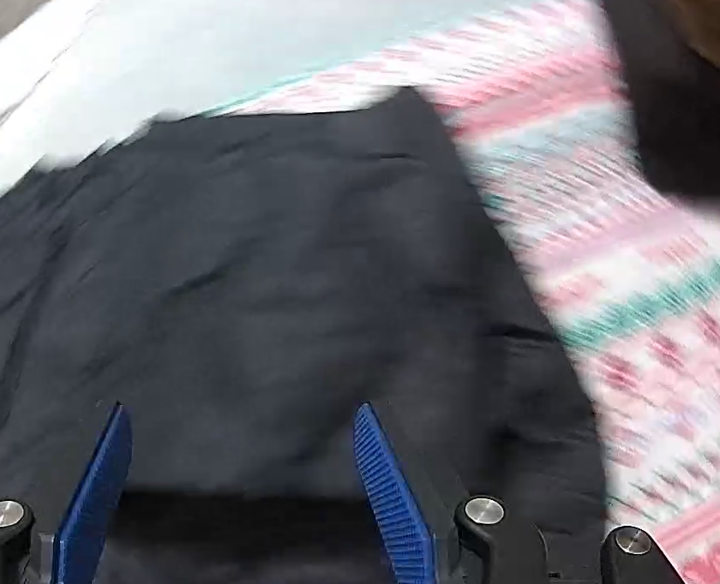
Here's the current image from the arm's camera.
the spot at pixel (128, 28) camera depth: 66.6 cm
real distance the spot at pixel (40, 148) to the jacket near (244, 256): 41.3 cm
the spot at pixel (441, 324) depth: 21.3 cm
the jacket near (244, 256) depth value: 25.9 cm
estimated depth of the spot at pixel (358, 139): 27.9 cm
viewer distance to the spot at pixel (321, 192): 26.8 cm
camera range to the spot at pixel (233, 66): 47.5 cm
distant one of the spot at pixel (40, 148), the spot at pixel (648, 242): the spot at pixel (40, 148)
